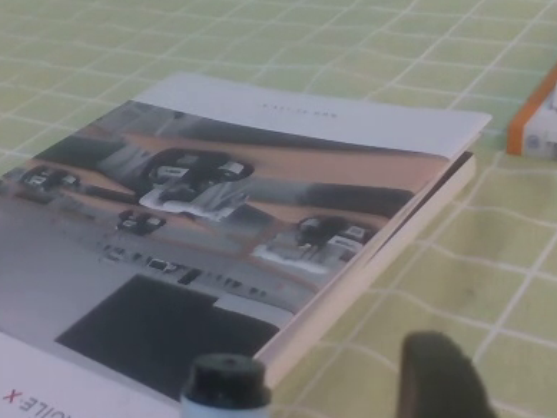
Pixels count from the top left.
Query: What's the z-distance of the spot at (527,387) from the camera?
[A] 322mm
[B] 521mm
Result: [A] 322mm
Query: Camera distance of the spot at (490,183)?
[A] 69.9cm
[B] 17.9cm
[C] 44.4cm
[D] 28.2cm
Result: [C] 44.4cm
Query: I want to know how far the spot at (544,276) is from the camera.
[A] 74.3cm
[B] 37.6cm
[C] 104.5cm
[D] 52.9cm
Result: [B] 37.6cm
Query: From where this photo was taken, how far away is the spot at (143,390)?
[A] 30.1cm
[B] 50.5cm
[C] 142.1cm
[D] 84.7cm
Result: [A] 30.1cm
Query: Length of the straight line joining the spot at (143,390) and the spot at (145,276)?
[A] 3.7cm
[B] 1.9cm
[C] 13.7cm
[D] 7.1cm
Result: [D] 7.1cm
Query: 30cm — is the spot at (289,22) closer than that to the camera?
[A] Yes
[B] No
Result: [B] No
